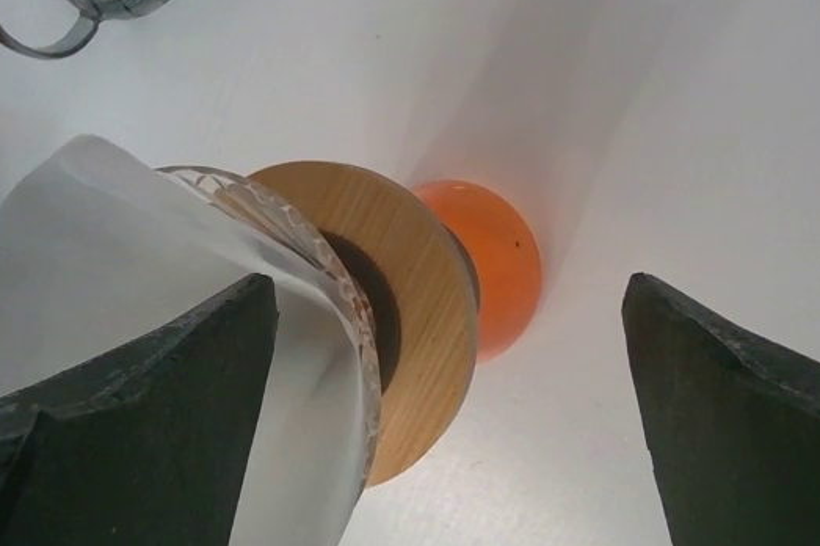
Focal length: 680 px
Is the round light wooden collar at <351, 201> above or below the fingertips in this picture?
above

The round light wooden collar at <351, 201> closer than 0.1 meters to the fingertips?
yes

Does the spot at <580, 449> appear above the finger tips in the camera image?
no

